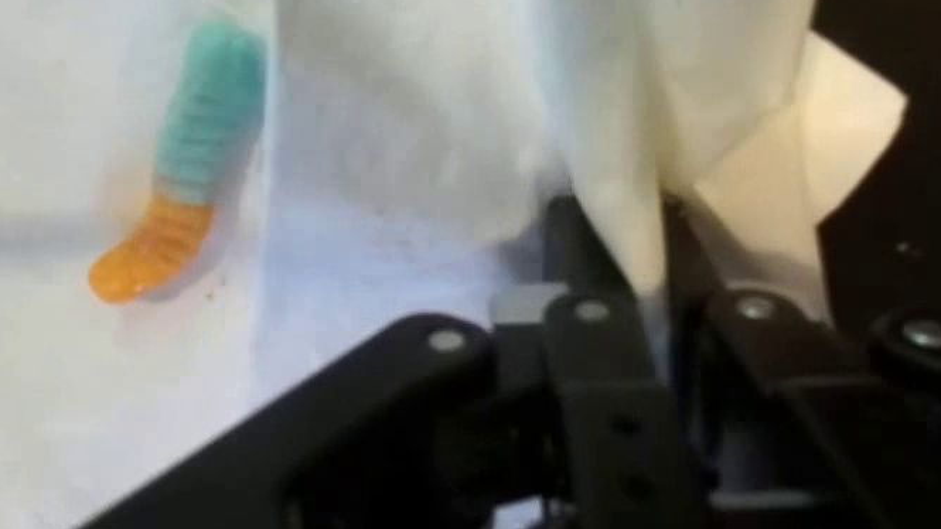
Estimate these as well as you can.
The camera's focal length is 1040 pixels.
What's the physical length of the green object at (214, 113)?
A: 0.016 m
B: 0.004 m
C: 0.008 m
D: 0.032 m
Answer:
D
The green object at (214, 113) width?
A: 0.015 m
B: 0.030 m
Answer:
A
